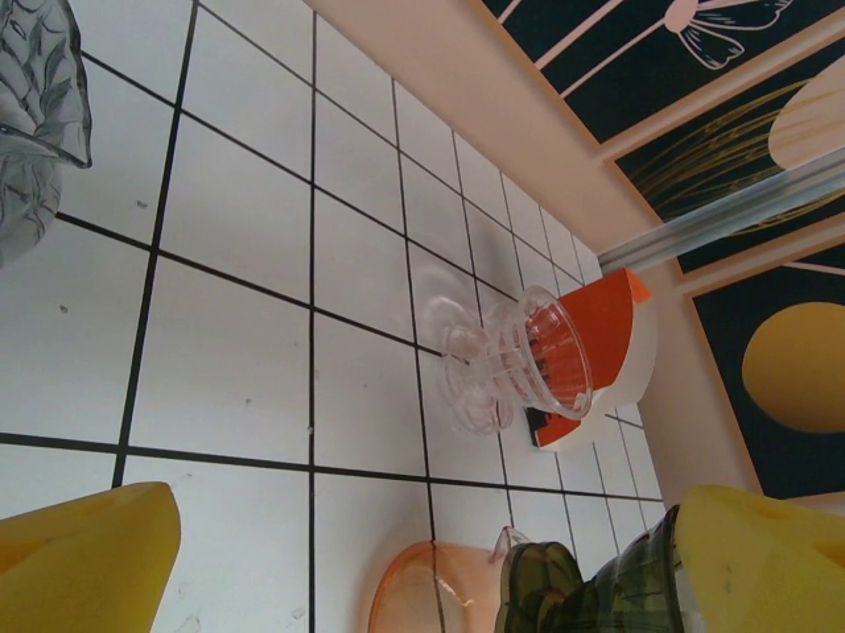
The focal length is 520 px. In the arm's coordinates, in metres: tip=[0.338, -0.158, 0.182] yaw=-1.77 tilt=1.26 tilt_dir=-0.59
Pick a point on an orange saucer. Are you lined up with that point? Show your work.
Orange saucer: at (416, 594)
Where the gripper would land if it went straight down: (60, 592)
Offset right in the image ~ 0.189 m
Offset up in the image ~ 0.018 m
Image right, in the arm's axes = (cos(yaw), sin(yaw)) = (cos(-1.77), sin(-1.77)) = (-0.198, -0.980)
Image up, in the arm's axes = (-sin(yaw), cos(yaw)) = (0.980, -0.198)
Move = offset right * image right + offset up * image up = 0.189 * (-0.198, -0.980) + 0.018 * (0.980, -0.198) = (-0.020, -0.189) m
Target = tip + move = (0.338, -0.158) + (-0.020, -0.189) = (0.318, -0.347) m
Distance to move = sqrt((-0.020)**2 + (-0.189)**2) = 0.190 m
Lined up (within 0.02 m)? 0.190 >= 0.02, so no
